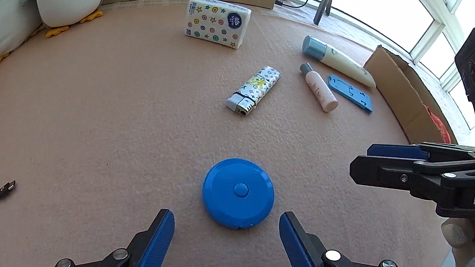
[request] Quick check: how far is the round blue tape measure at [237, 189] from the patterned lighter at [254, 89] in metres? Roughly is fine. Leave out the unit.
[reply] 0.10
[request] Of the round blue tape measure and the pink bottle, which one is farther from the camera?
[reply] pink bottle
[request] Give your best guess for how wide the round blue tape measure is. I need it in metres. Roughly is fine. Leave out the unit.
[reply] 0.05
